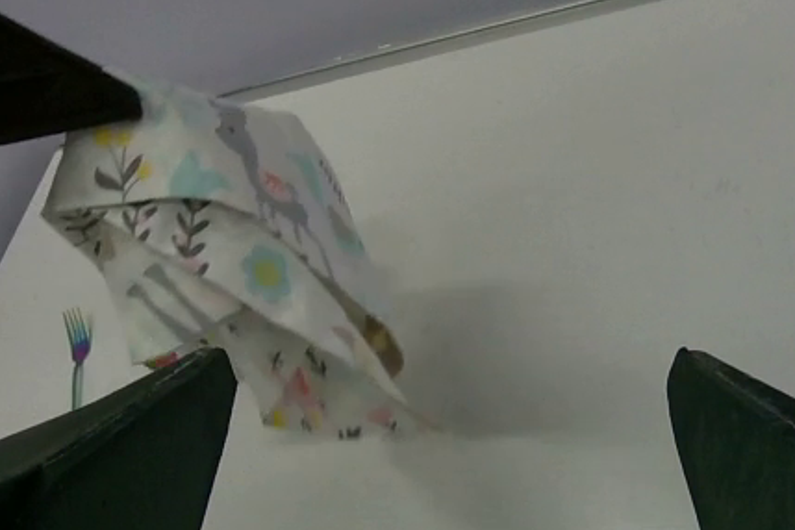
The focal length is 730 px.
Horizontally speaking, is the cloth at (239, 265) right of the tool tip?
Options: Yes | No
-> No
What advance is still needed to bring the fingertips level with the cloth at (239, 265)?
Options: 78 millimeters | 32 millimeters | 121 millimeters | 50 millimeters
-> 121 millimeters
